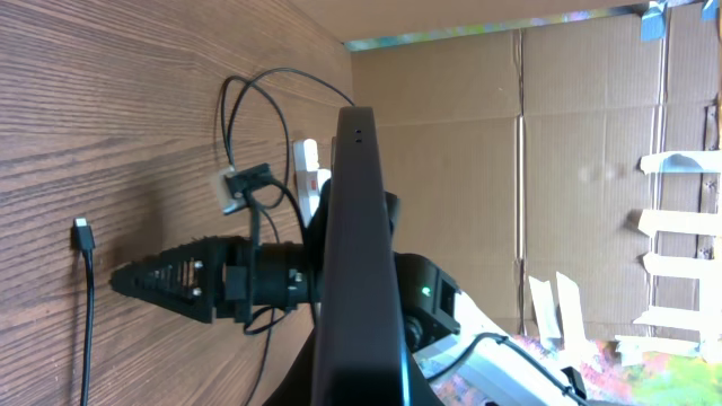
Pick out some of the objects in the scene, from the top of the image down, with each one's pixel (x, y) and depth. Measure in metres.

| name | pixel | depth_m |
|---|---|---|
| brown cardboard sheet | [693, 64] | 0.828 |
| brown cardboard sheet | [591, 88] | 0.890 |
| brown cardboard sheet | [447, 111] | 0.987 |
| black USB cable | [84, 241] | 0.296 |

